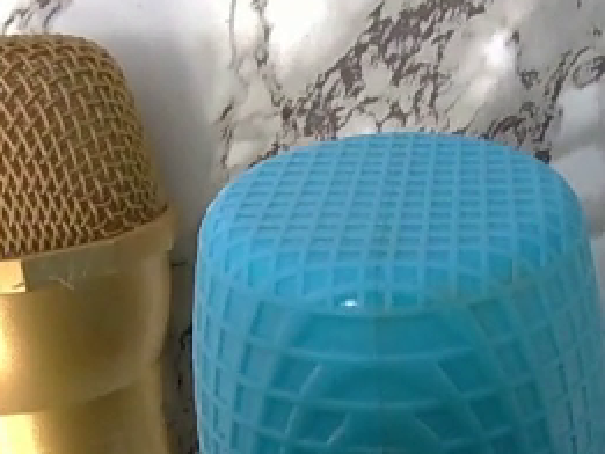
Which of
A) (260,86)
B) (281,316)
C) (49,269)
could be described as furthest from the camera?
(260,86)

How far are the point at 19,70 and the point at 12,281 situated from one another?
30 millimetres

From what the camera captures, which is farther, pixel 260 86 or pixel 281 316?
pixel 260 86

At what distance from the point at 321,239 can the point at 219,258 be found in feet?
0.03

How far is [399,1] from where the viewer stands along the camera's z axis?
0.15 metres

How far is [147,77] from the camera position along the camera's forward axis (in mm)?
173

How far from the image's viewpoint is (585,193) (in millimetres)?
137

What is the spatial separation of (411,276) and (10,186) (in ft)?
0.27

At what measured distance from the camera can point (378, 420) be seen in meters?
0.08

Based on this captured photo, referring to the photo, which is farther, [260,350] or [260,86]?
[260,86]

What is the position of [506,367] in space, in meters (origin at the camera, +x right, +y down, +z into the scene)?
(0.018, 0.012, 0.078)

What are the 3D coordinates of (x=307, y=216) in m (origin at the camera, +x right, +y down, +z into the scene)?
(0.001, -0.001, 0.088)

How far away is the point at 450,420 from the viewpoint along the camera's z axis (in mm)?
77

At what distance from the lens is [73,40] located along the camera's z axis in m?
0.15

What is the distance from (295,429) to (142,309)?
0.253ft

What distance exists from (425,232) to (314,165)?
2.1cm

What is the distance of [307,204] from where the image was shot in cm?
9.0

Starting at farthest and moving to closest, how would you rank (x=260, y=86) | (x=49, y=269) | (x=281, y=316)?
(x=260, y=86), (x=49, y=269), (x=281, y=316)

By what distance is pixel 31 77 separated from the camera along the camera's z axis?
142mm

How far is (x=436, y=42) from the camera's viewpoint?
145mm

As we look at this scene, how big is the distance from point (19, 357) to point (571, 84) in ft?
0.31

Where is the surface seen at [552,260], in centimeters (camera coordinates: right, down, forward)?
(2.3, 0.3, 8.1)
